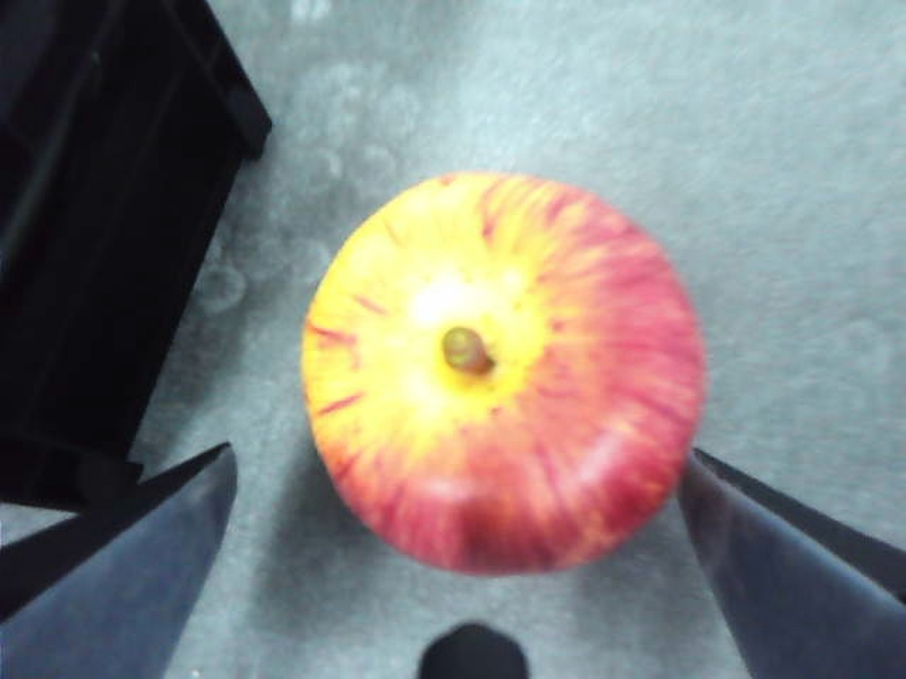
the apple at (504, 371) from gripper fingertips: 0.041 m
